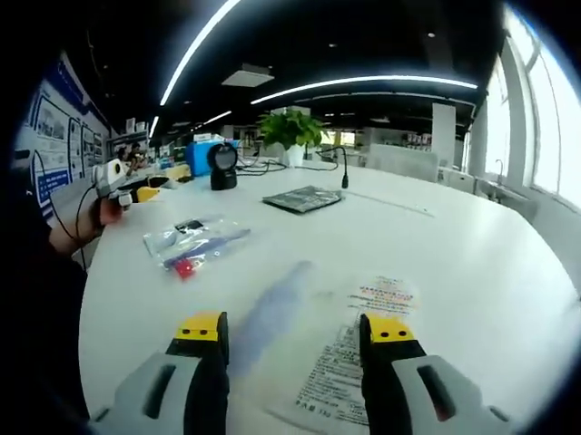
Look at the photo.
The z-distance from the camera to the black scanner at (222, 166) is 489 millimeters.
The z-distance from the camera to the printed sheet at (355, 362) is 93 millimeters.
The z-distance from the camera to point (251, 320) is 127 millimeters.
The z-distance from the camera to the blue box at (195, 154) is 686 millimeters.
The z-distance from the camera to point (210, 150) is 472 millimeters.
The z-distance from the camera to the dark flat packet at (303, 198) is 395 millimeters.
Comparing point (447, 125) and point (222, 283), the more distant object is point (447, 125).
